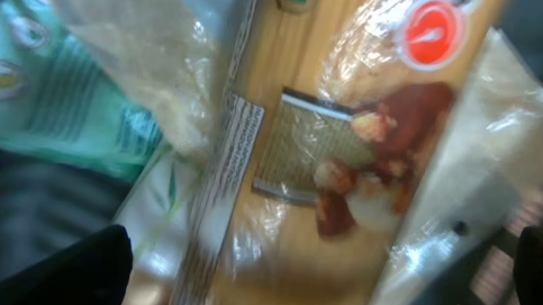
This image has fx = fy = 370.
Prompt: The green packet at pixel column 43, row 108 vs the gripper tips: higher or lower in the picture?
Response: higher

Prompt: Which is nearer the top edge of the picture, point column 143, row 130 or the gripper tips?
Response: point column 143, row 130

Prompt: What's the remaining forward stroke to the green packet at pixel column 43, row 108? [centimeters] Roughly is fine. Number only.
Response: 5

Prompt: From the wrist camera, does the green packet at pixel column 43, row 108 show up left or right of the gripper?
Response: left

